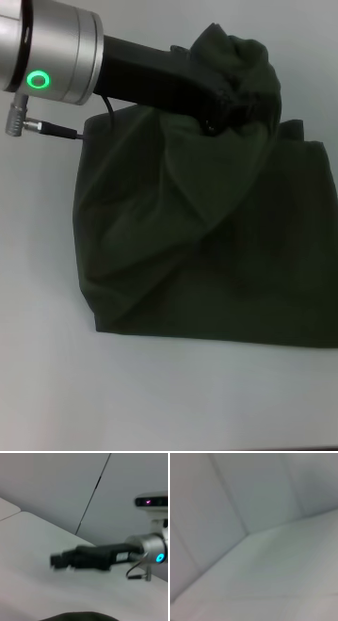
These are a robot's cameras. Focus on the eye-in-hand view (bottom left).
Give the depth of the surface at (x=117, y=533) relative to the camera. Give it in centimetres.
About 75.3 centimetres
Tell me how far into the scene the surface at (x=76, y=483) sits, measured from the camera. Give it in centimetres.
About 71.6 centimetres
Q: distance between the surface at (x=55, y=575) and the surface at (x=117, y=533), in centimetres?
About 32.9 centimetres
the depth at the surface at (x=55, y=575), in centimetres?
About 50.2 centimetres
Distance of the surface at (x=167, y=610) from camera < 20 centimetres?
No
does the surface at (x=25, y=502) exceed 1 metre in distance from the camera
No
